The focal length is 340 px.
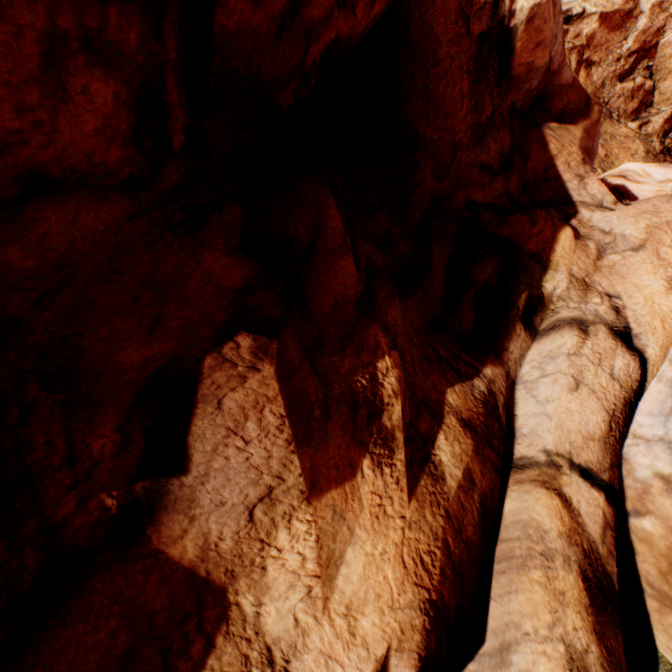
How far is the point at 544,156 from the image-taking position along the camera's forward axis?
287 inches

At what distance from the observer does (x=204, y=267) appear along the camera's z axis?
287 cm

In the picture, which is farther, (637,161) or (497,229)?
(637,161)

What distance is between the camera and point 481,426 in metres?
4.07

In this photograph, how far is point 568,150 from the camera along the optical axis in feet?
24.1

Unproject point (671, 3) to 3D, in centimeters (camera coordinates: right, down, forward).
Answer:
(1651, -1635, 1653)

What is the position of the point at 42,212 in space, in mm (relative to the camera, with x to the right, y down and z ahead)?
(-2095, -881, 2398)

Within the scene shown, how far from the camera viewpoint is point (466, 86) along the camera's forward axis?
6.14 m

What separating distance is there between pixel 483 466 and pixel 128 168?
457 centimetres

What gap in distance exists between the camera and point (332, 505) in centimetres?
299

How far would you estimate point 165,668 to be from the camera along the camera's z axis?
2.40m

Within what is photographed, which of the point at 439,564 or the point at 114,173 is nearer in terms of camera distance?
the point at 114,173

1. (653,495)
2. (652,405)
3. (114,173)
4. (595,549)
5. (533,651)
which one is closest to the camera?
(114,173)

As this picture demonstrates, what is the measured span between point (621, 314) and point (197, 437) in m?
6.33

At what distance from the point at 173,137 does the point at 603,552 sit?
6.13 m

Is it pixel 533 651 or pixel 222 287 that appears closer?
pixel 222 287

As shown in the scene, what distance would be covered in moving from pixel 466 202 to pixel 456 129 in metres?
1.32

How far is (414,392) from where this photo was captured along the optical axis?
405 cm

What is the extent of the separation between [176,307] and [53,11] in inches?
74.8

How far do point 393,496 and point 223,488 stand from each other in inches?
62.3

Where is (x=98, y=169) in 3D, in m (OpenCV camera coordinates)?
(-1.79, -1.25, 2.53)

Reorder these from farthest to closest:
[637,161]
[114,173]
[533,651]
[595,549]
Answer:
1. [637,161]
2. [595,549]
3. [533,651]
4. [114,173]

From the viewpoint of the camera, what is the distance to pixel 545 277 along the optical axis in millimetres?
5652
